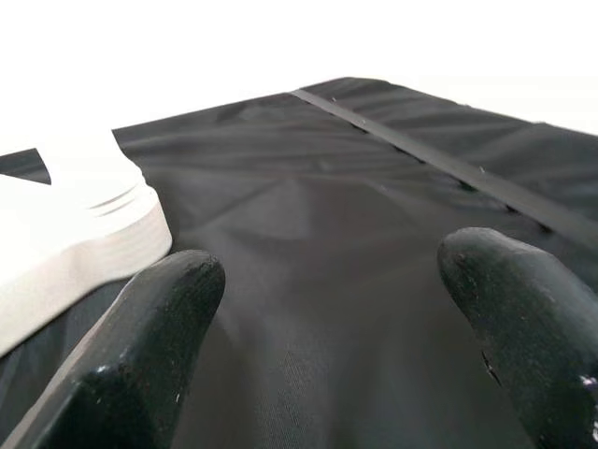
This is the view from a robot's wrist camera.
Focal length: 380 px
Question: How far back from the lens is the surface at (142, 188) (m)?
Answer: Approx. 0.221 m

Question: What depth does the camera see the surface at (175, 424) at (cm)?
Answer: Approx. 7.2 cm

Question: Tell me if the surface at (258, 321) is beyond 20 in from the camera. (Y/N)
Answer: N

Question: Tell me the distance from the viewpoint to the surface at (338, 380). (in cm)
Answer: Approx. 14.7 cm

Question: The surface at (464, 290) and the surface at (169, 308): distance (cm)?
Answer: Approx. 6.7 cm

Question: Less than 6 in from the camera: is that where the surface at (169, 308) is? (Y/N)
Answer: Y

